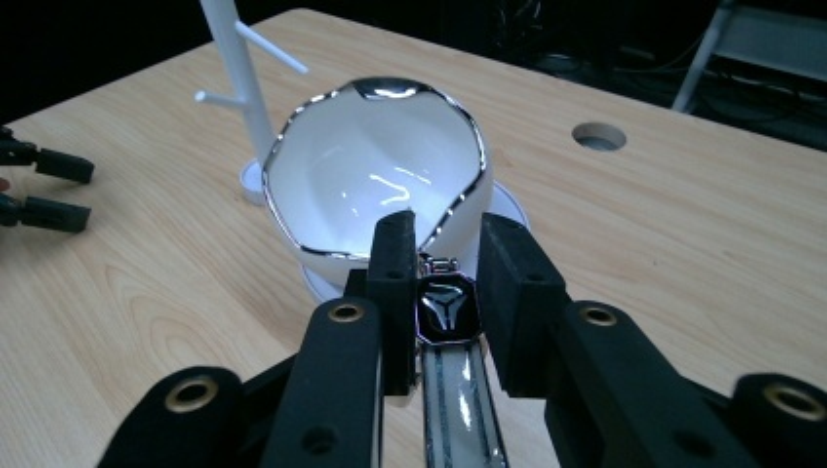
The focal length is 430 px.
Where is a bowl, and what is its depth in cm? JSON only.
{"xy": [377, 155], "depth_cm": 30.2}
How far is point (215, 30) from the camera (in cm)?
27.6
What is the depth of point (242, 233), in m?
0.338
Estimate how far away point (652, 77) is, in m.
1.819
